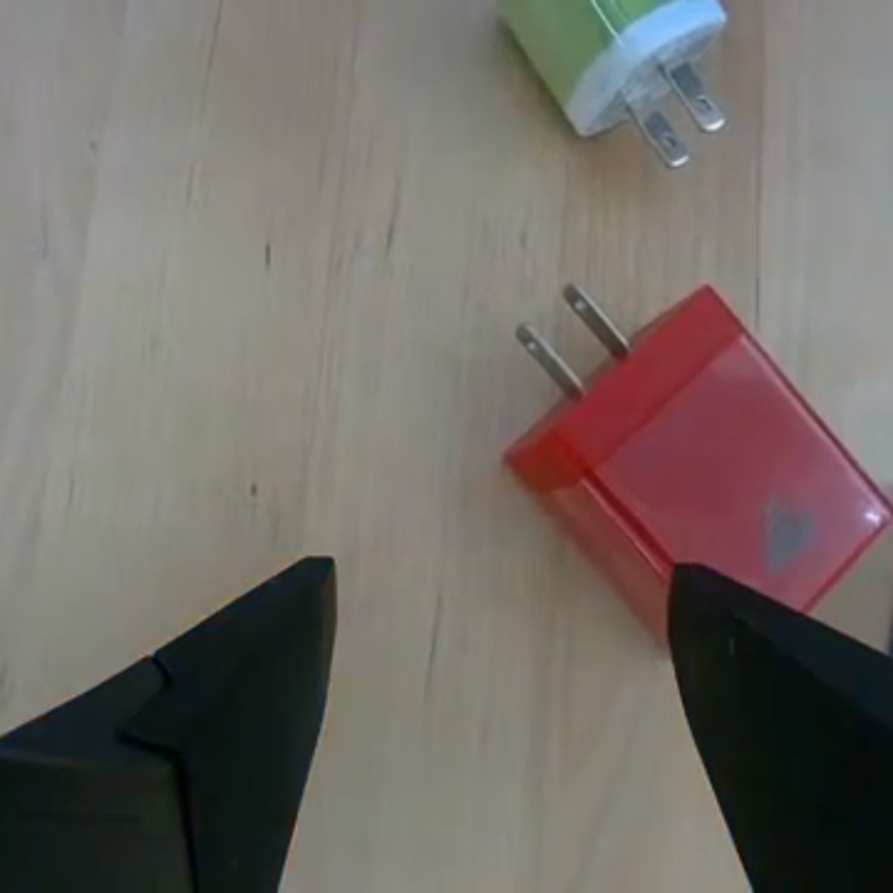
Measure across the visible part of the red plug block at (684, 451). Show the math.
Real span ≈ 4.7 cm
Opposite edges: (576, 542), (778, 373)
Span in the image = sqrt((778 - 576)^2 + (542 - 373)^2) = 263 px
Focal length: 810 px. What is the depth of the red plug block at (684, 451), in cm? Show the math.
Depth = focal length * real span / span in the image = 810 * 4.7 / 263 = 14.5 cm
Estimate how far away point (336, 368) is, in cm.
15.9
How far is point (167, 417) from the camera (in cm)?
15.1
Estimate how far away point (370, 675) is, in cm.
15.1
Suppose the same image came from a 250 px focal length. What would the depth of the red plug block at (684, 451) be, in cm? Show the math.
Depth = focal length * real span / span in the image = 250 * 4.7 / 263 = 4.5 cm
